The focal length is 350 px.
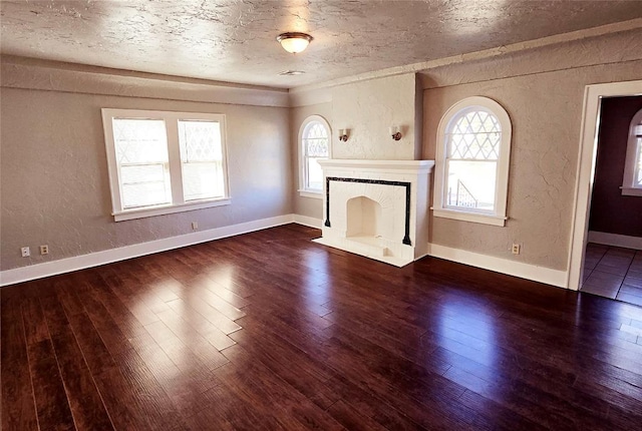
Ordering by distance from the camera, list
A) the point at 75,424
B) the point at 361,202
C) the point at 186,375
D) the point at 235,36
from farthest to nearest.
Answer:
the point at 361,202 → the point at 235,36 → the point at 186,375 → the point at 75,424

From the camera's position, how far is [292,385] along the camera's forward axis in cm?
233

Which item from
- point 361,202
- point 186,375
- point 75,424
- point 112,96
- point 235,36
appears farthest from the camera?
point 361,202

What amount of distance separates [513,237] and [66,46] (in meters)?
5.14

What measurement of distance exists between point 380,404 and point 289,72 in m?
4.23

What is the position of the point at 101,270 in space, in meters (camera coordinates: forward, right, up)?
(4.59, -2.87, -0.72)

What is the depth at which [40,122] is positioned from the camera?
13.7 feet

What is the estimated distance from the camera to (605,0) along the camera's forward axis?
2.46 meters

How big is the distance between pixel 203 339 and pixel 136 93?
144 inches

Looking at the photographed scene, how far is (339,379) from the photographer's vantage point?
2377mm

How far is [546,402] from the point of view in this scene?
2.14m

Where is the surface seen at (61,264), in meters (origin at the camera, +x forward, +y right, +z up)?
(4.48, -3.32, -0.62)

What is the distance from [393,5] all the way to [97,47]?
2.89 metres

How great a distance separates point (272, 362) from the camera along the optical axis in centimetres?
258

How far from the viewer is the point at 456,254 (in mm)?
4660

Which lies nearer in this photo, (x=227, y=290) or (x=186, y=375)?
(x=186, y=375)

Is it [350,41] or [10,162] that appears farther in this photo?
[10,162]

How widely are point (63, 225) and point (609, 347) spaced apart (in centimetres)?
582

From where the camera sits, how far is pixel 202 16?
267 cm

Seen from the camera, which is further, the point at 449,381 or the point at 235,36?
the point at 235,36

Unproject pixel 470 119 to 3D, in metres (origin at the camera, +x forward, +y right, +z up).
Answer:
(4.39, 1.88, 1.20)

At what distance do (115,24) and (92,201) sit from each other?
8.81 ft

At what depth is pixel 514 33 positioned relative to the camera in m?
3.19
